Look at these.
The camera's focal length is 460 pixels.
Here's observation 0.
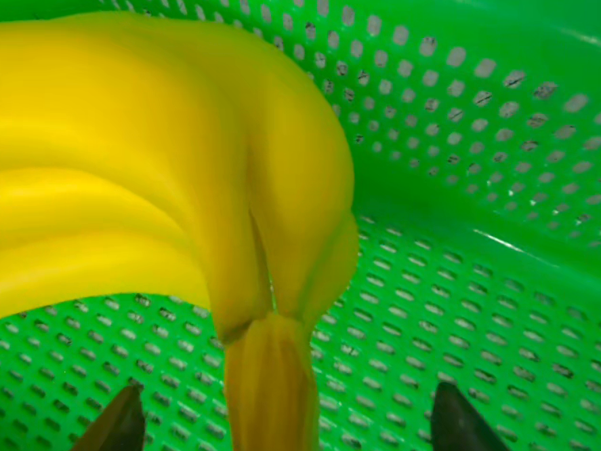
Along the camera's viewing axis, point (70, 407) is 7.5 in out.
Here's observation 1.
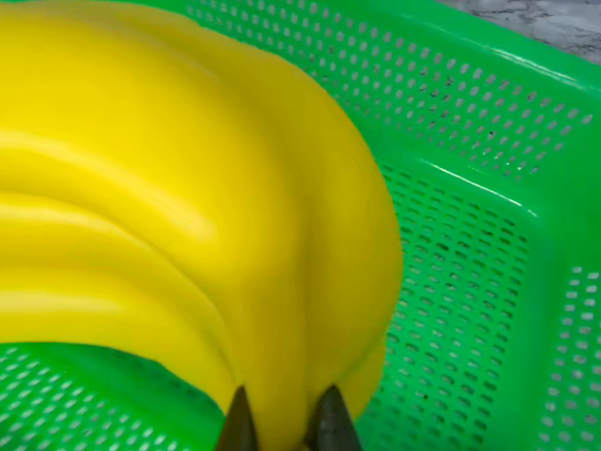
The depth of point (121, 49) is 3.0 in.
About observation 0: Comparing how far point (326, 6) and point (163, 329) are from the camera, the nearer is point (326, 6).
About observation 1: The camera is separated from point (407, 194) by 11.7 in.
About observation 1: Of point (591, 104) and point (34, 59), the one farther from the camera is point (591, 104).
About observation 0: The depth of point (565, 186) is 5.6 in.
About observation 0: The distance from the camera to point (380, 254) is 7.3 in.
